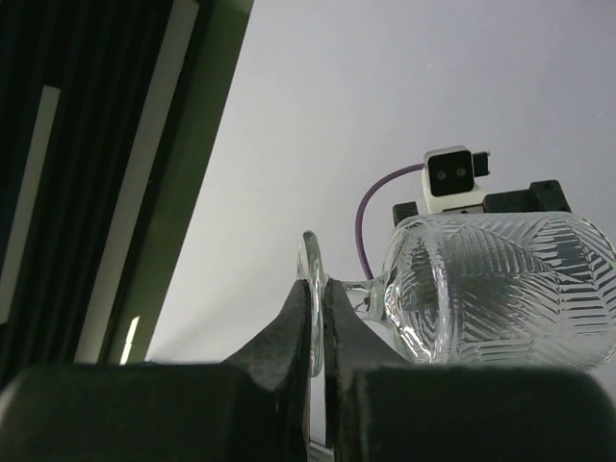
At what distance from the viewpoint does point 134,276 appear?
2.81 m

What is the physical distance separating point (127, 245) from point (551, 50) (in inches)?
97.70

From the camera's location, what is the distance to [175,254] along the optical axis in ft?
9.00

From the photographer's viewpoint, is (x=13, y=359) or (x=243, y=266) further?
(x=13, y=359)

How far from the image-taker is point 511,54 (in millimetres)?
711

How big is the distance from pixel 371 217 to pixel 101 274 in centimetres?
237.0

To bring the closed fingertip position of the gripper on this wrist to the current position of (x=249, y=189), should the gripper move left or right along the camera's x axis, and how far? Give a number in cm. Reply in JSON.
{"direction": "left", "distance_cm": 12.2}

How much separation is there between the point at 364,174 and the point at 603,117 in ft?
1.39

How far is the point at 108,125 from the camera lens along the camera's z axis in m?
2.26

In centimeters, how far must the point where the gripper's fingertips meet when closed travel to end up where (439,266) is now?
4.5

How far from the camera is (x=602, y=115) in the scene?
698mm

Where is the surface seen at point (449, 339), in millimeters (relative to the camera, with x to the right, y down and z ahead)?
(51, 39, 146)

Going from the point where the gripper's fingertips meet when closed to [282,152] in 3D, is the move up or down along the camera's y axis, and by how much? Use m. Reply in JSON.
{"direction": "up", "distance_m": 0.175}

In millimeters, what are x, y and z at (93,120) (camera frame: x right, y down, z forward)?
(-1084, -558, 2137)

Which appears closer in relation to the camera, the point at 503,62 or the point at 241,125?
the point at 503,62

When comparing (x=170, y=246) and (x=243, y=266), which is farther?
(x=170, y=246)

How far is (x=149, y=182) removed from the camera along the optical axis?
257.0 centimetres

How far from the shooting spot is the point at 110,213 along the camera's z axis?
2.52m

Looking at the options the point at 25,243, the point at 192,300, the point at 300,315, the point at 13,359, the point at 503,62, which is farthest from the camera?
the point at 13,359

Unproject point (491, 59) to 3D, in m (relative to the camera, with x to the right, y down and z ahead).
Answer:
(0.322, -0.302, 0.720)

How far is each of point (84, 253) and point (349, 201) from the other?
2167mm

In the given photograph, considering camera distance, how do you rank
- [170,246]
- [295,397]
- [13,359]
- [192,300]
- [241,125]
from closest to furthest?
1. [295,397]
2. [241,125]
3. [192,300]
4. [13,359]
5. [170,246]

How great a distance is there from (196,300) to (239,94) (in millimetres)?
448

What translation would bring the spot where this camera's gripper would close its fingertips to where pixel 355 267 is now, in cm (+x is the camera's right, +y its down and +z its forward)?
(9.2, 5.3, 68.8)

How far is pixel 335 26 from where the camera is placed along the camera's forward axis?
76.4 centimetres

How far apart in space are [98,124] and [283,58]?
1.70m

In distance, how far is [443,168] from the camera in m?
0.39
